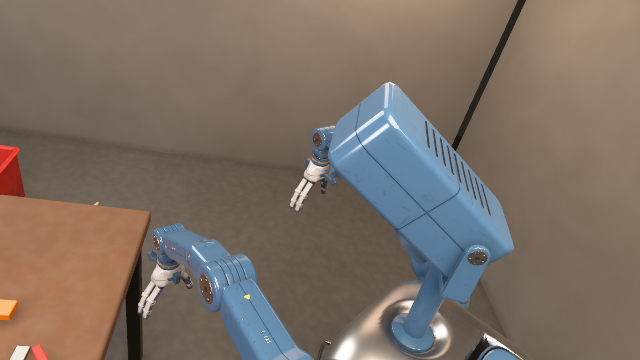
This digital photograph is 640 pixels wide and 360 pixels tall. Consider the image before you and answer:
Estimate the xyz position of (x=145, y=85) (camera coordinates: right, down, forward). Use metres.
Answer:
(-1.083, -0.586, 2.805)

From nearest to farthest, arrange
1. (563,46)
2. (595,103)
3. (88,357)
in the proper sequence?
1. (88,357)
2. (595,103)
3. (563,46)

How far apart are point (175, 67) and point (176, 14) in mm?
321

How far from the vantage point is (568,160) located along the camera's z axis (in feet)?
7.094

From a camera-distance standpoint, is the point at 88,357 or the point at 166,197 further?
the point at 166,197

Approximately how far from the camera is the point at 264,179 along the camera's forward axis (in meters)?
3.106

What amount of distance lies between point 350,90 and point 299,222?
0.913 meters

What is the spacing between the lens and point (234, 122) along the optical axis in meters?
3.005

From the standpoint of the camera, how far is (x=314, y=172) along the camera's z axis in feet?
4.573

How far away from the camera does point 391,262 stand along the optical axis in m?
2.717

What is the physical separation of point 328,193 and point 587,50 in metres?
1.719

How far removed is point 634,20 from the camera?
1.893 metres

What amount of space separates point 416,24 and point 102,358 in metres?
2.387

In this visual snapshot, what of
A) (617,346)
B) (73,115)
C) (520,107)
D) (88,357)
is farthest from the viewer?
(73,115)

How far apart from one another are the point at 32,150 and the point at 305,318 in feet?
6.606

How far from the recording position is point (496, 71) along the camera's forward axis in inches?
113.69

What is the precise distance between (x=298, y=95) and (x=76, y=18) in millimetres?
1337

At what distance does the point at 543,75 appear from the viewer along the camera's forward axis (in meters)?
2.426

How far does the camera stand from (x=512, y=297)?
243.8 cm

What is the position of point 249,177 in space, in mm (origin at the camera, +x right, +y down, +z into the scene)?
(-482, -17, 3087)

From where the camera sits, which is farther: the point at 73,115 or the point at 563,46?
the point at 73,115

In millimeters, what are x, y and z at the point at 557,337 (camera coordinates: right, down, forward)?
(1095, 726, 2084)

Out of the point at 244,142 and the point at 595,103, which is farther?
the point at 244,142
